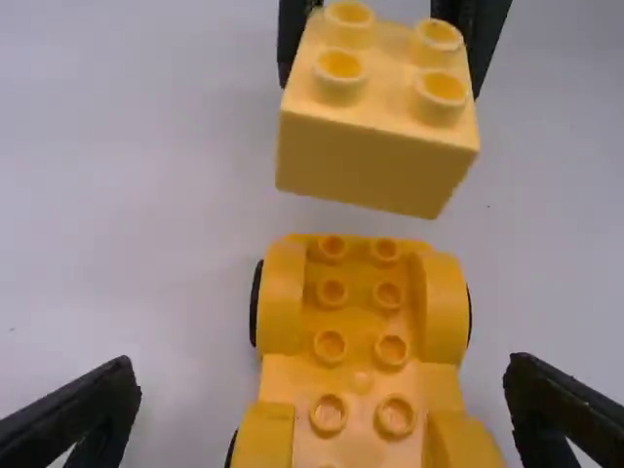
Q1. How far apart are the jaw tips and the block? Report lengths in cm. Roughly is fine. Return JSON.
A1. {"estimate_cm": 6}

